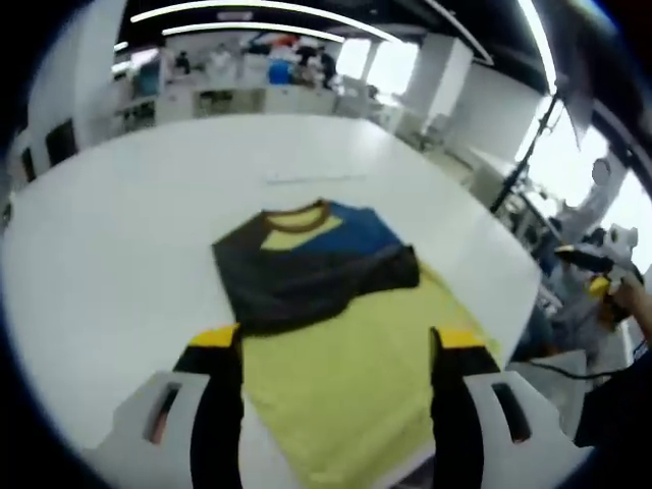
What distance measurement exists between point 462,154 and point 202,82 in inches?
189.50

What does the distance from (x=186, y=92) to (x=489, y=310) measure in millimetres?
2471

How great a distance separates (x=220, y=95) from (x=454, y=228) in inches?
188.30

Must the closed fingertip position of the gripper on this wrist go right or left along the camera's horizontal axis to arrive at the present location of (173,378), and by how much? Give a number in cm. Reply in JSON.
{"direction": "left", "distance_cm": 6.1}

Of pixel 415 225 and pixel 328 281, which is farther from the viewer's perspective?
pixel 415 225

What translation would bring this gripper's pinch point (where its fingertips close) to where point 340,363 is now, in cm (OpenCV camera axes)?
(1.1, 9.6, 10.3)

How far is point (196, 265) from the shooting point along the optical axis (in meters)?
0.27

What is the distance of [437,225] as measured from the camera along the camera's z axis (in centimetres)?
50.3

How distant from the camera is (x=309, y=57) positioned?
3.41 m

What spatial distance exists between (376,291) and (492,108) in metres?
4.96

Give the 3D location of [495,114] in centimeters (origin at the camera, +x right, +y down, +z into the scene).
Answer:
(329.4, -254.4, 293.8)

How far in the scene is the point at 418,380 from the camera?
225 mm

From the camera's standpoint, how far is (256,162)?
51.2 cm

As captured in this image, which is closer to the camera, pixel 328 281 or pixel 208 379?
pixel 208 379

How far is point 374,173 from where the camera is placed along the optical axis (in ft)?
2.03

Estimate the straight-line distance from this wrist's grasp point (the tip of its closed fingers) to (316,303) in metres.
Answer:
0.16

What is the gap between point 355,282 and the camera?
1.036ft

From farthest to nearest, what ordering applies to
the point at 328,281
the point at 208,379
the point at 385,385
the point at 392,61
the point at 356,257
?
1. the point at 392,61
2. the point at 356,257
3. the point at 328,281
4. the point at 385,385
5. the point at 208,379

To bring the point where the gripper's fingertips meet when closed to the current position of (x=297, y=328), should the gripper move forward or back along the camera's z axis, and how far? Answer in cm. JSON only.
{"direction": "forward", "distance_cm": 12.4}

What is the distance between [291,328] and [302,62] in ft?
16.51

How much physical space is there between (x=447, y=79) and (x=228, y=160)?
4.43m

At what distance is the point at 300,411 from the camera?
0.579 ft

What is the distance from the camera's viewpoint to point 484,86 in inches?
111.07

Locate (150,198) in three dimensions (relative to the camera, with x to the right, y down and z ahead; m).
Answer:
(-0.394, -0.088, 0.335)

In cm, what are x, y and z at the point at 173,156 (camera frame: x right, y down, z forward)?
(-45.5, -23.6, 45.9)

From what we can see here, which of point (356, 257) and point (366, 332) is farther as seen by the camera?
point (356, 257)

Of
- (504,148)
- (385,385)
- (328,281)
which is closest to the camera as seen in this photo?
(385,385)
